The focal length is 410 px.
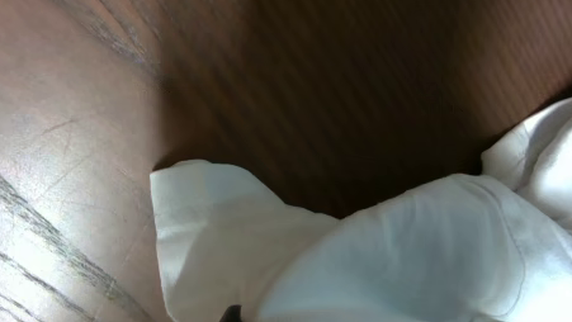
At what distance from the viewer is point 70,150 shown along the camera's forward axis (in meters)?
0.138

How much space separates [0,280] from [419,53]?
0.596 feet

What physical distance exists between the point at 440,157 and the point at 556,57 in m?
0.067

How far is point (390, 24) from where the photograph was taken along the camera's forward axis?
6.43 inches

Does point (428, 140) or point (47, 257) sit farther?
point (428, 140)

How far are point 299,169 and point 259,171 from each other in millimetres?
17

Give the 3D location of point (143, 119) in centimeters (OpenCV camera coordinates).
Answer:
(-5.1, -1.5, 14.4)

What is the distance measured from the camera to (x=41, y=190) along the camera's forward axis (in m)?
0.138

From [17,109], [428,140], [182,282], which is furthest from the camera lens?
[428,140]

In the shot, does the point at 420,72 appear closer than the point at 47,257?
No

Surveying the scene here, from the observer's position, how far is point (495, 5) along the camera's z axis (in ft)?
0.574

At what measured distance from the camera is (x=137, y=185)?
0.486 ft

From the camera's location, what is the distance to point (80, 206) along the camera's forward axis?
0.471ft

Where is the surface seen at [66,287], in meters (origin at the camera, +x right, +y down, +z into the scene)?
(-0.084, 0.048, 0.149)

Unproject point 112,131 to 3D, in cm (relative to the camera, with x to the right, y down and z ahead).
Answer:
(-6.1, -1.0, 14.1)

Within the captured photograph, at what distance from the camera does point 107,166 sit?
0.143m

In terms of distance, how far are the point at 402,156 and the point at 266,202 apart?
6.3 cm

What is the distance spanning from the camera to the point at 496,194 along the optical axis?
166mm

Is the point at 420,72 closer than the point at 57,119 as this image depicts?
No

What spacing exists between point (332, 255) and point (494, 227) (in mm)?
75

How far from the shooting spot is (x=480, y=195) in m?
0.163

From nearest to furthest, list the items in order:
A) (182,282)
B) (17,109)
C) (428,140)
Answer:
(17,109), (182,282), (428,140)

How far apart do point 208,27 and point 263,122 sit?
0.039 metres
